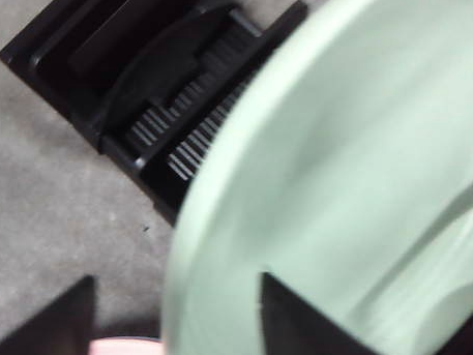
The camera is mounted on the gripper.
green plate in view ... true
